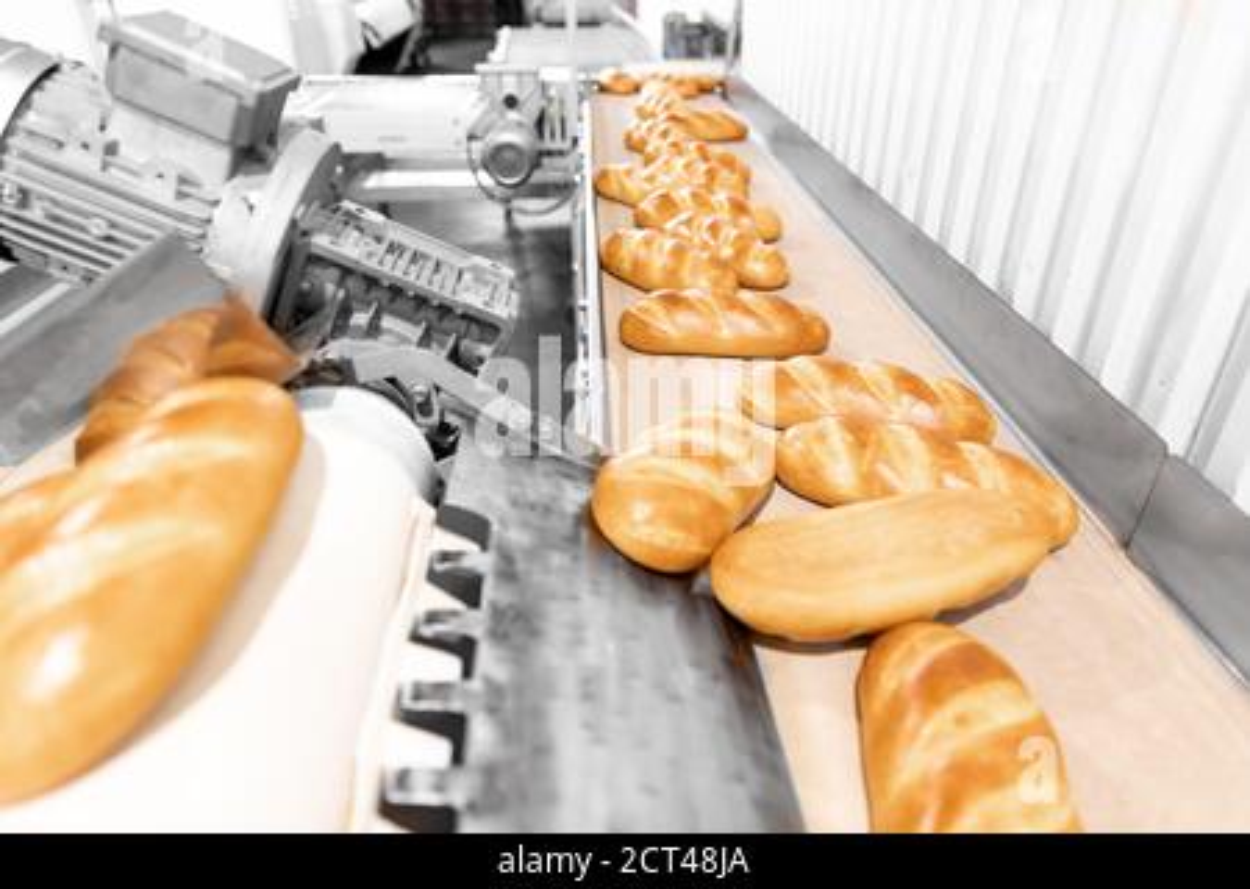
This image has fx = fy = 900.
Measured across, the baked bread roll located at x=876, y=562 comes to 9 centimeters.
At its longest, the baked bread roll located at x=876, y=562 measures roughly 25 centimeters.
